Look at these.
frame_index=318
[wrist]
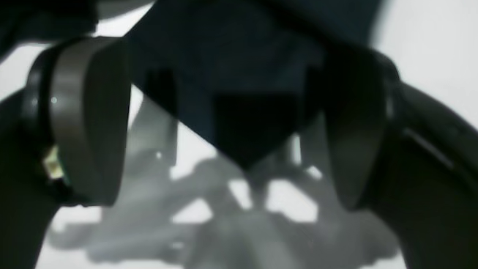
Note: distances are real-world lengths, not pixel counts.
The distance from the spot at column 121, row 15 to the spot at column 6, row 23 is 5.0 cm.
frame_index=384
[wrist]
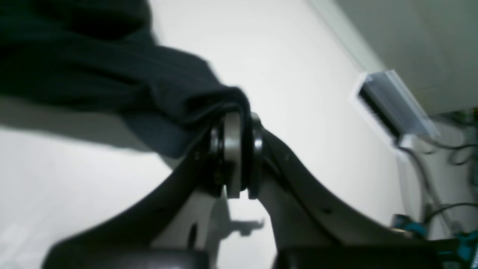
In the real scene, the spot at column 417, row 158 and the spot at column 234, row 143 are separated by 63.8 cm, point to point.
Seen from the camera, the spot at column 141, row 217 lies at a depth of 5.3 cm.
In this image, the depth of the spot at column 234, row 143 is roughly 9.1 cm.
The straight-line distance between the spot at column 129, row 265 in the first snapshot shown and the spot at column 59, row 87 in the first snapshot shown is 14.5 cm.
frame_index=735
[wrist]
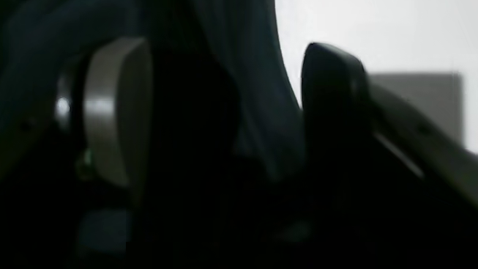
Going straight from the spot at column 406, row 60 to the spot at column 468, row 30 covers 2.5 cm.
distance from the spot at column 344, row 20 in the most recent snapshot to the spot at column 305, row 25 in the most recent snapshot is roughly 1.5 cm
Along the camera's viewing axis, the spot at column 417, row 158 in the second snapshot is 52.6 cm out.
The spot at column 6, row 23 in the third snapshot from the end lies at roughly 16.4 cm from the camera.
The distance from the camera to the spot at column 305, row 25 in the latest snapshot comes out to 15.4 cm.
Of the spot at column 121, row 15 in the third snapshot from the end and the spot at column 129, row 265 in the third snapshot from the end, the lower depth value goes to the spot at column 121, row 15 in the third snapshot from the end.
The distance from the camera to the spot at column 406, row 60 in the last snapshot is 15.1 cm.
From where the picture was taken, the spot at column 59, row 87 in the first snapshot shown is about 7.7 cm away.
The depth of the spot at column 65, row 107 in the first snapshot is 7.8 cm.
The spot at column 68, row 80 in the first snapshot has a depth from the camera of 7.8 cm.
